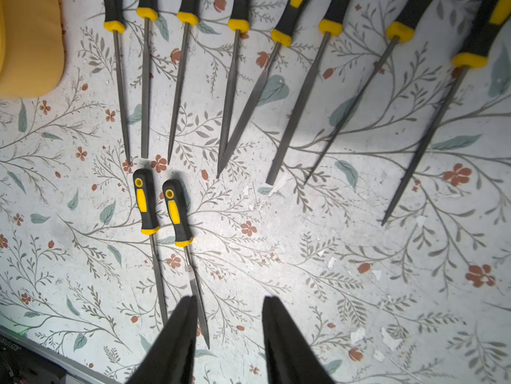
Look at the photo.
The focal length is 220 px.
What's the approach distance from the fingertips to the blade near [260, 83]?
1. 136 mm
2. 80 mm
3. 229 mm
4. 387 mm
1.
Shift needed to aim at the blade near [260, 83], excluding any forward motion?
1. 22 mm to the left, 72 mm down
2. 22 mm to the right, 72 mm down
3. 22 mm to the right, 72 mm up
4. 22 mm to the left, 72 mm up
3.
